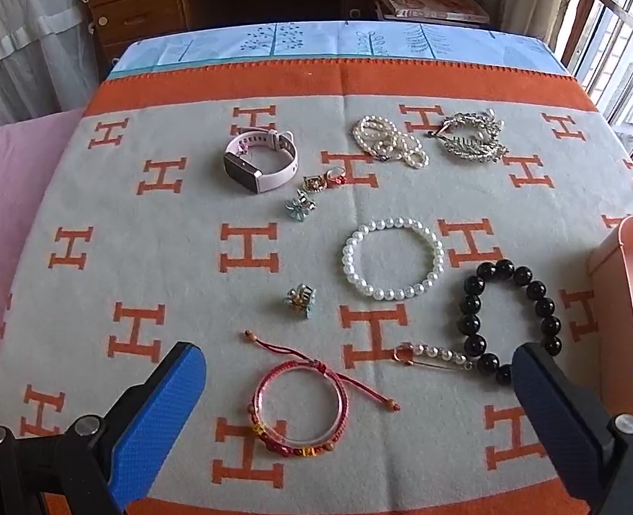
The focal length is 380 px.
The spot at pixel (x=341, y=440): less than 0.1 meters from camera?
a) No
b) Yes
a
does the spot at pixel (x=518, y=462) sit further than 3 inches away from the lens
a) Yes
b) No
a
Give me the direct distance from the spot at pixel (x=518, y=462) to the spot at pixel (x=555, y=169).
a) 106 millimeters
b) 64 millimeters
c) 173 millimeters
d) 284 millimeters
d
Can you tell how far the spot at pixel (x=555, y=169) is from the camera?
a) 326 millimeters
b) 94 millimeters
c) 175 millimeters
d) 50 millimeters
a
